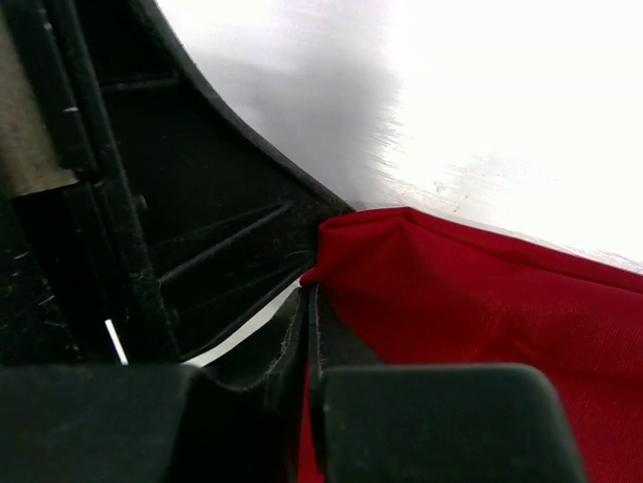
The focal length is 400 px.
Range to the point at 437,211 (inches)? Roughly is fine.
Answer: 5 inches
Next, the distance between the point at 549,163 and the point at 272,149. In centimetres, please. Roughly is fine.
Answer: 9 centimetres
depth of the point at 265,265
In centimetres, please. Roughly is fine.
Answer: 11 centimetres
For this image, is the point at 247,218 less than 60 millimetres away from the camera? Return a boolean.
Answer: False
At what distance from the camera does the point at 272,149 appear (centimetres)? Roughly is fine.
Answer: 10 centimetres
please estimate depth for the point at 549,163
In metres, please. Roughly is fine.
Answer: 0.12 metres
